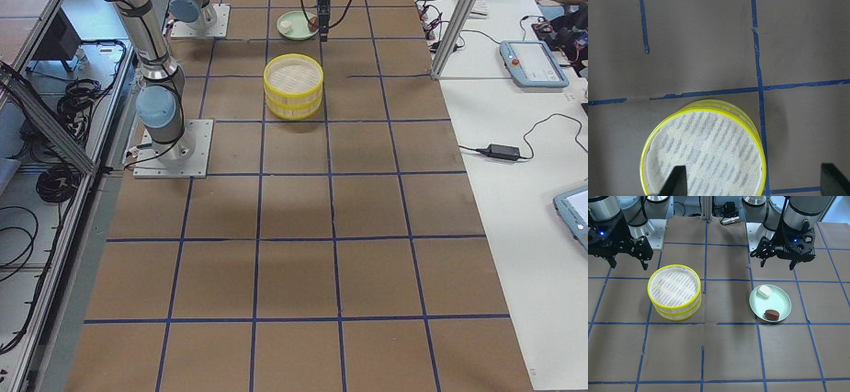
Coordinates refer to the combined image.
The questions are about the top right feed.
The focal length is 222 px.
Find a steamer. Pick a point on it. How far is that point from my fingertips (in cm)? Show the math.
Where the fingertips would meet: at (752, 169), depth: about 16.0 cm
Steamer: at (704, 163), depth: about 41.7 cm
Forward = object depth - fingertip depth = 41.7 - 16.0 = 25.7 cm
Right of the fingertips: about -7.1 cm
Down from the fingertips: about 8.2 cm
Straight-line distance = sqrt(forward^2 + right^2 + down^2) = sqrt(25.7^2 + (-7.1)^2 + 8.2^2) = 27.9 cm
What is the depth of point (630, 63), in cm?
49.4
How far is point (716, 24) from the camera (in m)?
0.483
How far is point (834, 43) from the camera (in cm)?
47.9
